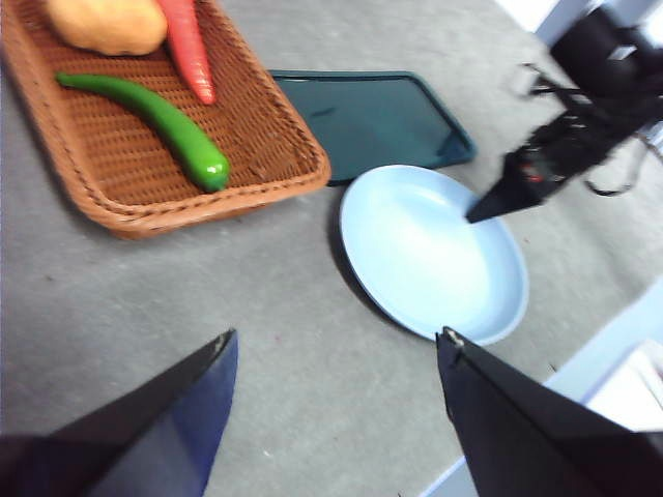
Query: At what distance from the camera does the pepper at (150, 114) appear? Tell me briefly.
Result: Approximately 38.2 cm.
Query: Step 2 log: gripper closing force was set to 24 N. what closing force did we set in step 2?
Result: The closing force was set to 24 N.
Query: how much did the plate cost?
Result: Can't tell from a photo.
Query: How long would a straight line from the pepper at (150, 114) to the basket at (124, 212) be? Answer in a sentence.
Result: It's about 13.1 cm.
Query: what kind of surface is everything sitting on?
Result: It's a flat grey surface with a speckled look, like a tabletop.
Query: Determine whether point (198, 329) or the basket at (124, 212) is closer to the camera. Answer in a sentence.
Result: It's the basket at (124, 212).
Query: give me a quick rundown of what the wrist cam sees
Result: A brown woven basket at the upper left holds a long green pepper, a red one and a yellowish-orange item. To its right are a dark green tray and a pale round plate, with a blurry black robotic gripper near the plate. Two dark gripper fingers show at the bottom edge.
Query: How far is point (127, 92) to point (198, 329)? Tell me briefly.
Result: Best guess: 20.5 cm.
